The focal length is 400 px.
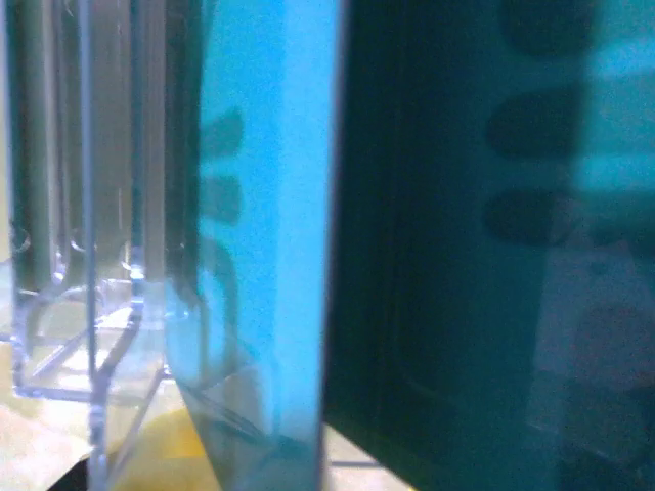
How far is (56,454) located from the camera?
121 millimetres

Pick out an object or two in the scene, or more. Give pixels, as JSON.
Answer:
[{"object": "clear rack", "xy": [82, 307]}, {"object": "cards", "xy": [271, 235]}]

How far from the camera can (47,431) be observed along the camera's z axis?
0.120 metres

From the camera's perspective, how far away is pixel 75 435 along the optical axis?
4.72 inches

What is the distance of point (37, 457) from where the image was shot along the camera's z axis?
0.121 m

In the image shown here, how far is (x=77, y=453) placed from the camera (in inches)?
4.76

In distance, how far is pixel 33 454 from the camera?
0.396 ft

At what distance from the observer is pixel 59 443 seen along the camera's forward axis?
0.395ft
